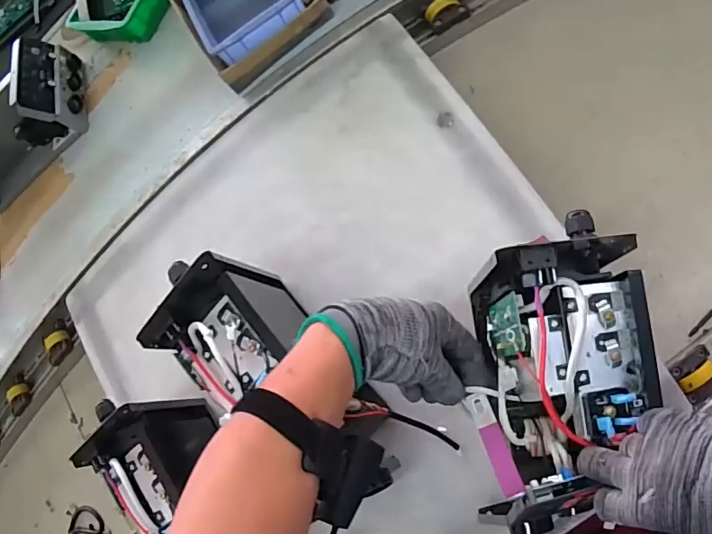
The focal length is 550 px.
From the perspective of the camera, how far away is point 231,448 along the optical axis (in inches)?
12.37

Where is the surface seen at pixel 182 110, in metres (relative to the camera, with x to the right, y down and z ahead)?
(-0.258, -0.222, 0.745)

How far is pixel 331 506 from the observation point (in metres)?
0.369

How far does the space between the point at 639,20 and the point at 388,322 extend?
0.583 meters

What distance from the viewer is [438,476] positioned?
1.788 feet

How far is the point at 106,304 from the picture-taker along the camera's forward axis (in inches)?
28.67

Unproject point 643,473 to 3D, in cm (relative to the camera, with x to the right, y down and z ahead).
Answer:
(17.9, 13.2, 30.0)

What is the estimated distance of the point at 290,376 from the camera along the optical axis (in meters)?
0.363

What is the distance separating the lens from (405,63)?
637 millimetres

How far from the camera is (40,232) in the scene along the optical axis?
774 mm

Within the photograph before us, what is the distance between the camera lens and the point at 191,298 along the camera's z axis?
50.0 cm

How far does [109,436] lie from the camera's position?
537 millimetres

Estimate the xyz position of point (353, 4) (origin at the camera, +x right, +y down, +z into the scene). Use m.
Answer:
(-0.024, -0.343, 0.676)
